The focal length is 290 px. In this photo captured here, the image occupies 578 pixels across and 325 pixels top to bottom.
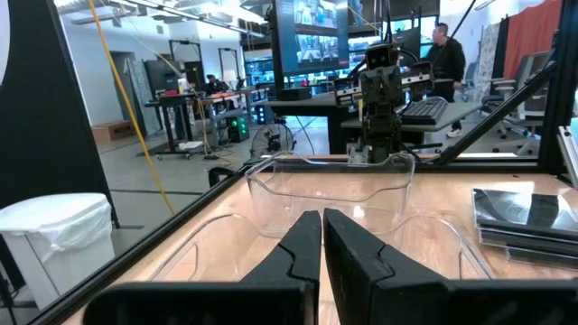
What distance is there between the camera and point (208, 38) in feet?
15.958

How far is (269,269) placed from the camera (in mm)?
63

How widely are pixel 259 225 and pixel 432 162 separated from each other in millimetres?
455

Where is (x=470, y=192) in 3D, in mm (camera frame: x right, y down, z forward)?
(359, 53, 580)

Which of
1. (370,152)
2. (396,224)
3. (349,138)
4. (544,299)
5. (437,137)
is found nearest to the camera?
(544,299)

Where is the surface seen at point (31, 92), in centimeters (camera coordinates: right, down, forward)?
(-133.9, -37.9, 148.9)

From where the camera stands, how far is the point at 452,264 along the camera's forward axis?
1.236 ft

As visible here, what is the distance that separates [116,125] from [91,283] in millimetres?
5354

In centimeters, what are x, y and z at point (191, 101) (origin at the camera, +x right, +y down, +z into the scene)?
(-139.1, -90.4, 408.0)

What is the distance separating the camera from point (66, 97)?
1549 mm

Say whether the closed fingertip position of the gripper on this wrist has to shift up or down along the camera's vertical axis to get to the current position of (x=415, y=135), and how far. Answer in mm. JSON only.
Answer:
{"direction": "up", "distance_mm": 121}

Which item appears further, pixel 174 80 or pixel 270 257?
pixel 174 80

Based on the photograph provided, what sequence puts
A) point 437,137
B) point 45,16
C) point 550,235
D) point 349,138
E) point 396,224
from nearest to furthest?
point 550,235 < point 396,224 < point 437,137 < point 349,138 < point 45,16

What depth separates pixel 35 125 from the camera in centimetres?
153.1

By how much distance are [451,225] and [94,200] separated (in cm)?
153.0

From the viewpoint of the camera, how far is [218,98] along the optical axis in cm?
423.2

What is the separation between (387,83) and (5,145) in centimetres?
191.6

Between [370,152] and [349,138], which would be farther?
[349,138]

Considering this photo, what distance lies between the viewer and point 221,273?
400 mm

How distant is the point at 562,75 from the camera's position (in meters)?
0.584

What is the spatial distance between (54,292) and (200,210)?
3.818ft

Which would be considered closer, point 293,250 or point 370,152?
point 293,250

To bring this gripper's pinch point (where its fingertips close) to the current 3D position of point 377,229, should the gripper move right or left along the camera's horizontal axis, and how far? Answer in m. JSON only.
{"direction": "right", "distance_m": 0.130}

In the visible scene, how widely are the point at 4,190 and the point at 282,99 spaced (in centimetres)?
154.5

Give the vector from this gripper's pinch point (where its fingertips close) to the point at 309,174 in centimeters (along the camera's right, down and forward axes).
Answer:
(3.7, 0.3, 66.1)

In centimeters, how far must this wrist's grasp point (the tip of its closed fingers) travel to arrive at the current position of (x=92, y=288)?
39.7

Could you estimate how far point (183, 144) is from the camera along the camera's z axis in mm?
4411
